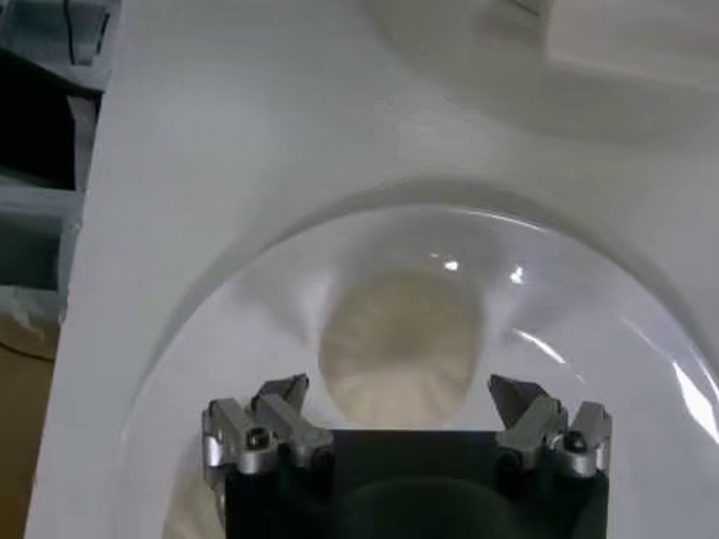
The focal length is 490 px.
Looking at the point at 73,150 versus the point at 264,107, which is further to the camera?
the point at 73,150

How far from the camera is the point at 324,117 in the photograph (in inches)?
11.18

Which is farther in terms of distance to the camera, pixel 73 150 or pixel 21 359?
pixel 21 359

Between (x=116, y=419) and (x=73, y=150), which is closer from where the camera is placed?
(x=116, y=419)

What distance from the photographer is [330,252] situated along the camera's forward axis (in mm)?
250

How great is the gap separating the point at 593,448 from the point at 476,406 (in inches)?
4.30

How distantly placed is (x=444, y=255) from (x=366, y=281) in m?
0.043

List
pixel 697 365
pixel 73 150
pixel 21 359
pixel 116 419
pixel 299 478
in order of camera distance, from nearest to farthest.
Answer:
pixel 299 478
pixel 697 365
pixel 116 419
pixel 73 150
pixel 21 359

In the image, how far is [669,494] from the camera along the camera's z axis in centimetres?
24.4

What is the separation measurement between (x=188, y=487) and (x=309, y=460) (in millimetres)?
138

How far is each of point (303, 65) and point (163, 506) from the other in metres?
0.253

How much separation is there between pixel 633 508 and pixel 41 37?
113.6 cm

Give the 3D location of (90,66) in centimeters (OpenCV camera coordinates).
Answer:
(-46.3, -34.8, 85.0)

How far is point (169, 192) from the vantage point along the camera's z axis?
283 mm

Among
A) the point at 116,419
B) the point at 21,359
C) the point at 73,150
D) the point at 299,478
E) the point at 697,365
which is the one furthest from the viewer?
the point at 21,359

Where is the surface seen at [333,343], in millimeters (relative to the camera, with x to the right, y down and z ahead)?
(-14, 39, 258)

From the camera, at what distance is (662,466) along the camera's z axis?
0.245 m

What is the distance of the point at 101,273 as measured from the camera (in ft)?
0.916

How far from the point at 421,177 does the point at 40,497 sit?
27.2 centimetres

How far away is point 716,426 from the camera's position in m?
0.243

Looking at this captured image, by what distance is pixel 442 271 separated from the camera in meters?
0.254

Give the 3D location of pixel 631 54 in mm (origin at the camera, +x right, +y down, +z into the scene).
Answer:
(83, -66, 145)

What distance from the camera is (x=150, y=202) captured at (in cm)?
28.3
